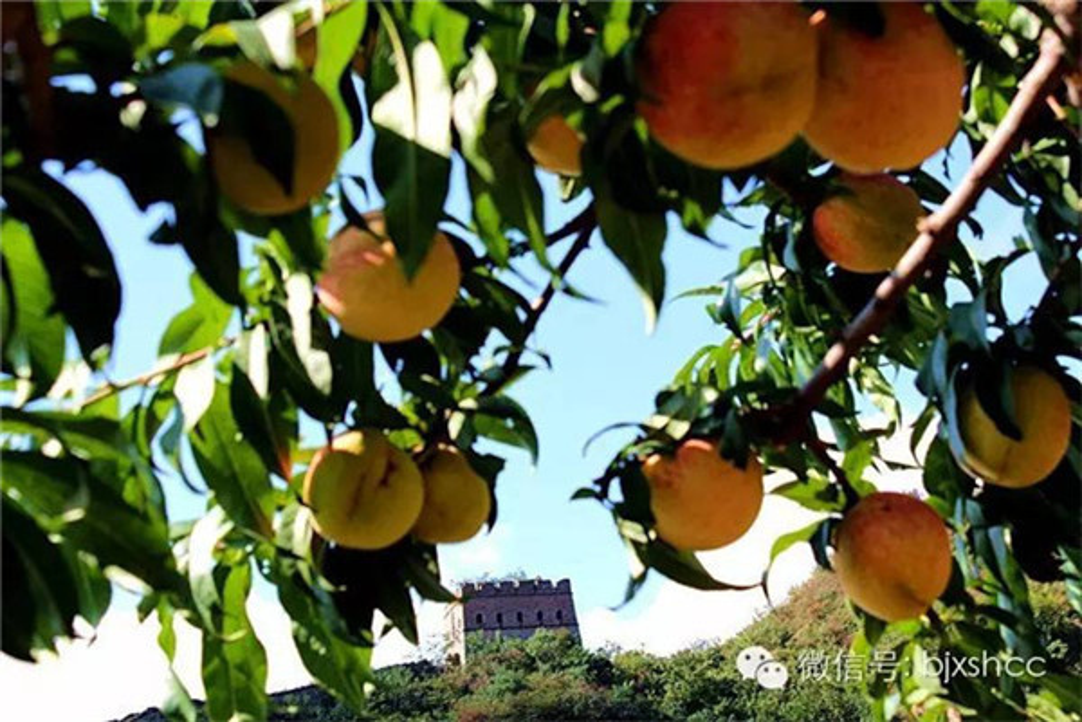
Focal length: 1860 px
[request] Can you estimate how wide the ripe peach at (305, 147) actually is?
Options: 4.7 cm | 2.3 cm | 3.3 cm | 6.8 cm
[reply] 6.8 cm
[request] depth of the red-blushed peach at (386, 286)
Options: 50.2 cm | 25.5 cm | 13.0 cm | 98.9 cm
[reply] 98.9 cm
[request] More than 10 cm wide: is that true of the red-blushed peach at (386, 286)?
Options: No | Yes
[reply] No
[request] I'd like to know the width of the green leaf at (412, 147).
Options: 3.4 cm | 2.1 cm | 5.6 cm
[reply] 3.4 cm
[request] How far away does the green leaf at (412, 147) sit from the point where this was shot?
Options: 88.1 cm | 175.8 cm | 44.1 cm | 22.1 cm
[reply] 88.1 cm
